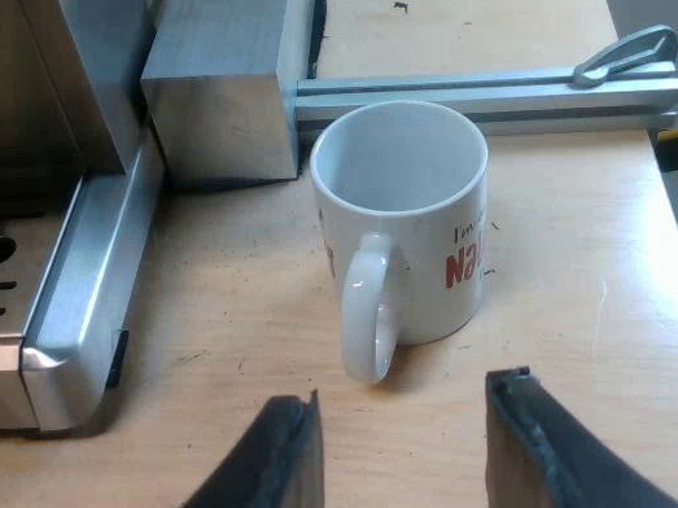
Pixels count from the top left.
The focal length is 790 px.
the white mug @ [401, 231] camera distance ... 33.8 centimeters
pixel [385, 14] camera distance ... 61.9 centimeters
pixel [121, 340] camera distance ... 41.7 centimeters
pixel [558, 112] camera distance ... 49.3 centimeters
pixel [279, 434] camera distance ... 9.9 centimeters
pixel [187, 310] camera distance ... 43.3 centimeters
